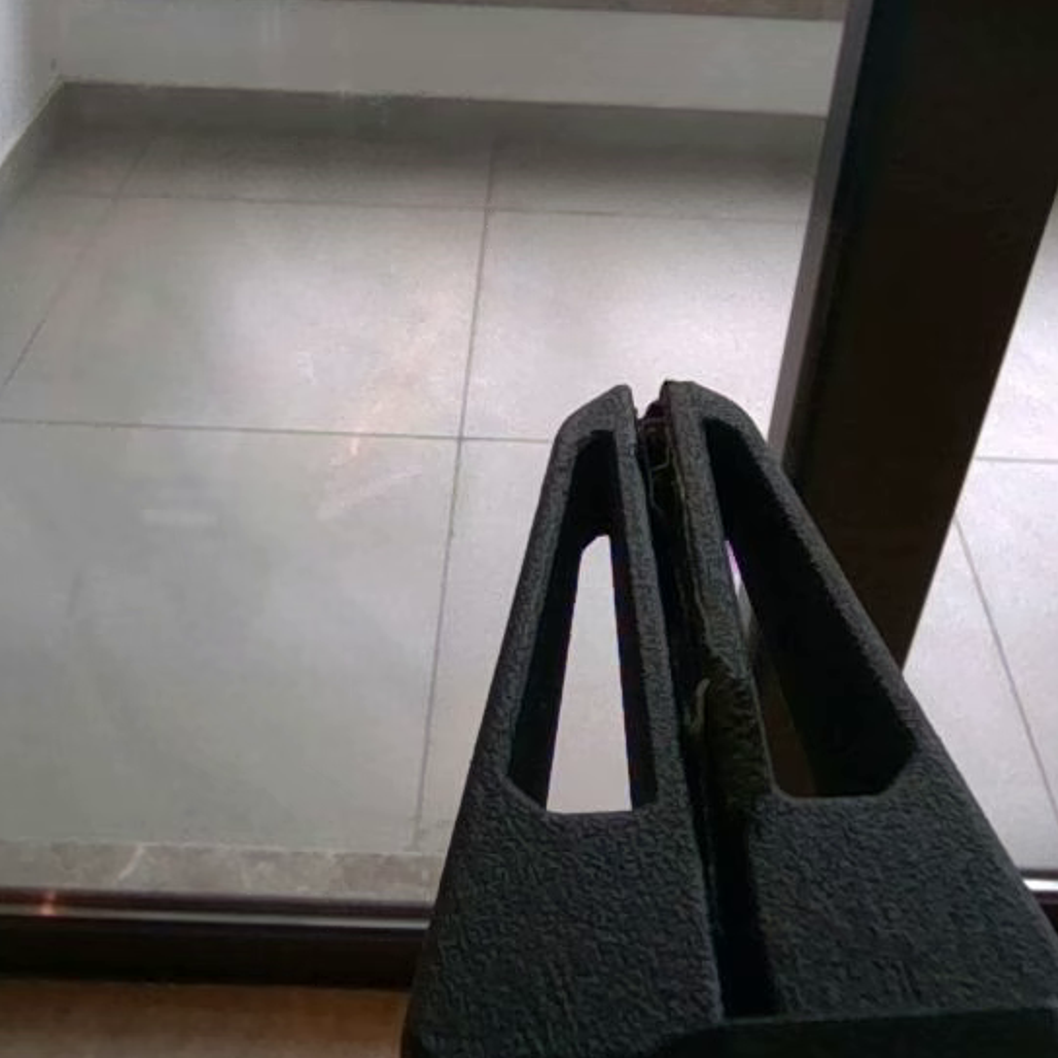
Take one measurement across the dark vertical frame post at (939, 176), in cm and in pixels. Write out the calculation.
Actual span ≈ 10.5 cm
Opposite edges: (825, 140), (1049, 211)
Span in the image = sqrt((1049 - 825)^2 + (211 - 140)^2) = 235 px
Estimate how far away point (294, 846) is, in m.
1.158
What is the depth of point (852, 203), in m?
0.578
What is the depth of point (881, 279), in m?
0.592
